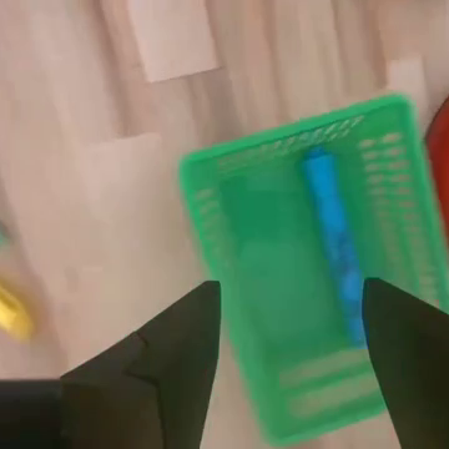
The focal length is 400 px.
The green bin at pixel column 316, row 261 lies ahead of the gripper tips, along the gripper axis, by 5 inches.
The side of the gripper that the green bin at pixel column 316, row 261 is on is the right.
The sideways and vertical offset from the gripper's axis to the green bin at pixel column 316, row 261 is 1 inch right and 2 inches down.
